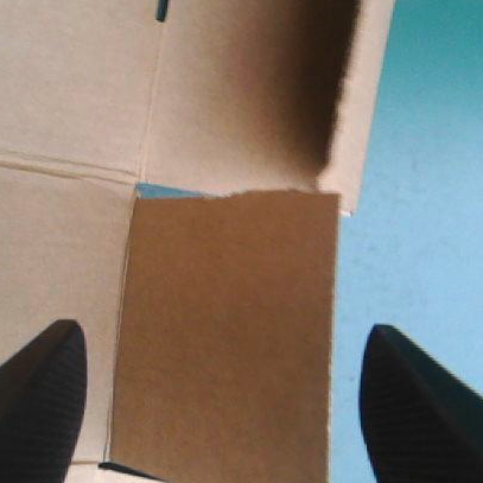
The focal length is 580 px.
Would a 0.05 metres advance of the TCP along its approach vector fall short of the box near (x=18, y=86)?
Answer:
Yes.
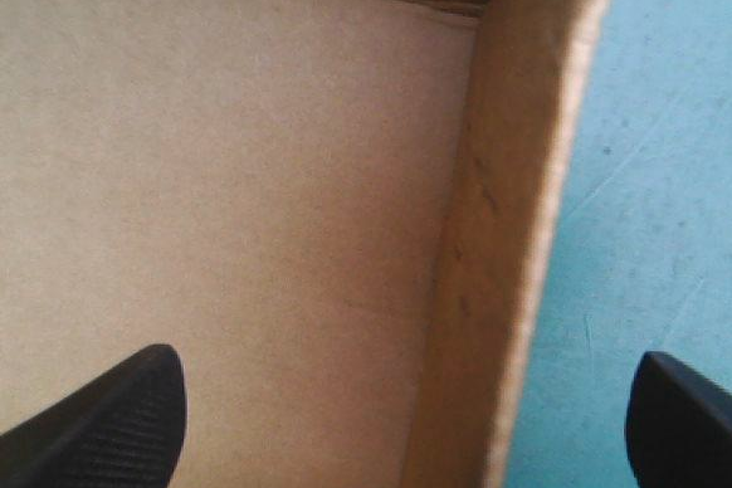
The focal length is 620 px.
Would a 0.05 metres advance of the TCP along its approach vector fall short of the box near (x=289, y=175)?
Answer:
Yes.
